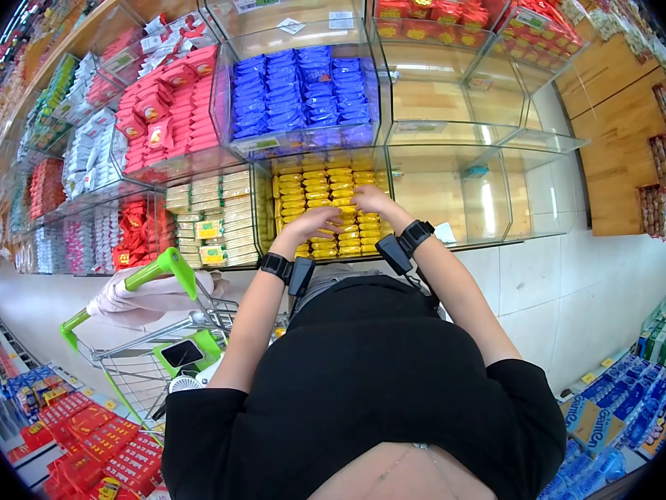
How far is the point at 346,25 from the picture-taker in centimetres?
41.8

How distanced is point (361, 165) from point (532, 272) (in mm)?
1269

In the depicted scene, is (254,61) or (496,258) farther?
(496,258)

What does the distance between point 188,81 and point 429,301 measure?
65.1cm

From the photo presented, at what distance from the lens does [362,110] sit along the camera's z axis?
488 millimetres

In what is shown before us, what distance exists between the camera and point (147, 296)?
1.394 ft

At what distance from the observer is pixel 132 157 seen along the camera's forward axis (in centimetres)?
42.8

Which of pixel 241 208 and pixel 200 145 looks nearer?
pixel 200 145

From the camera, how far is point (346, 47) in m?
0.456

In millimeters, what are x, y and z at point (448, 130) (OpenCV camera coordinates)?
(374, -378, 695)

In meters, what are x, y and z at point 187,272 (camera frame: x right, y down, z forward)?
(-0.238, 0.040, 0.371)

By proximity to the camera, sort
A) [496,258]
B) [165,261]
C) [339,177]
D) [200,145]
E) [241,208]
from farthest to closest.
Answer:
[496,258]
[339,177]
[241,208]
[200,145]
[165,261]

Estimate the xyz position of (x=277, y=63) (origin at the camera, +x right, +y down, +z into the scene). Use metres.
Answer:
(-0.118, -0.395, 0.431)

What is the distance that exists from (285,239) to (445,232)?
507 mm

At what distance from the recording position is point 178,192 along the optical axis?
22.67 inches

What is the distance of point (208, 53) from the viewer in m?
0.347

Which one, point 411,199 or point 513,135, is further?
point 411,199

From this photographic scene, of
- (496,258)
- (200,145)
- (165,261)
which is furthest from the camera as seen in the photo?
(496,258)

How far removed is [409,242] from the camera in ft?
1.339

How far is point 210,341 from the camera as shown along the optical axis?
587 millimetres

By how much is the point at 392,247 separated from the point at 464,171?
0.500m

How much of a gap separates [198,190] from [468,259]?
1.416 metres

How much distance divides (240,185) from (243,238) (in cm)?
13.0
